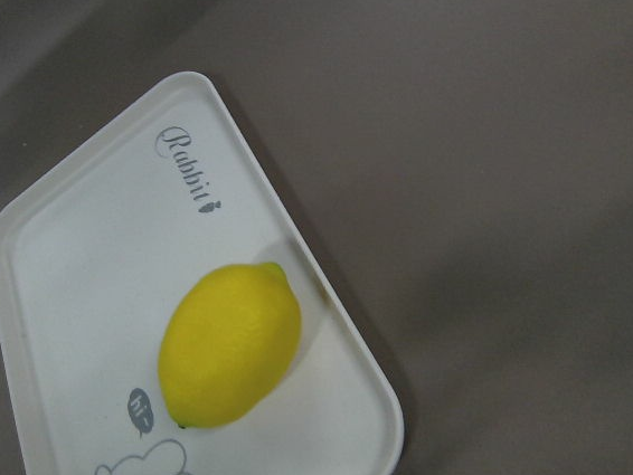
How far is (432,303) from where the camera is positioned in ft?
0.879

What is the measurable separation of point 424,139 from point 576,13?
0.107m

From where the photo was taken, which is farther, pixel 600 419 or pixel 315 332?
pixel 315 332

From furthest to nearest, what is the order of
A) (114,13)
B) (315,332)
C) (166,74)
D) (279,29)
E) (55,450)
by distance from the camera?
(114,13)
(166,74)
(279,29)
(55,450)
(315,332)

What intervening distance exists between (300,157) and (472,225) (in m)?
0.116

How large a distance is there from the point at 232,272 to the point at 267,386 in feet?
0.194

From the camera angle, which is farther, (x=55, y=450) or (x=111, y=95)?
(x=111, y=95)

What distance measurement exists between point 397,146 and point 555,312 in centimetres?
12.3

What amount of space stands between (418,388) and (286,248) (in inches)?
4.25

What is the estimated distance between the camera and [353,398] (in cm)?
26.6

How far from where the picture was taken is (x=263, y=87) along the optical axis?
1.168 ft

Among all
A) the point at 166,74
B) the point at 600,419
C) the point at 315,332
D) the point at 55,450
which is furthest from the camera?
the point at 166,74

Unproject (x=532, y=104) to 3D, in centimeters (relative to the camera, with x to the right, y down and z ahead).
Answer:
(11.7, -7.2, 28.0)

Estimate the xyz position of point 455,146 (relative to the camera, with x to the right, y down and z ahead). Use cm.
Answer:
(7.8, -5.1, 28.9)

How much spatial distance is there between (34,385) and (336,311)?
0.723 ft

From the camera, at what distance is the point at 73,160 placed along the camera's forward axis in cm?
39.2

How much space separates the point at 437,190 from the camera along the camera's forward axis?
0.285m

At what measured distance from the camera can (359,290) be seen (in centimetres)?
28.5

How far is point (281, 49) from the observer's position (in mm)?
361

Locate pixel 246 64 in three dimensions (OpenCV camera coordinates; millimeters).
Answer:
(-50, -125, 369)

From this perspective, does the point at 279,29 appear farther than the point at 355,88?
Yes

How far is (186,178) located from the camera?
0.355 metres

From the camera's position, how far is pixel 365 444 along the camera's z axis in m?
0.257
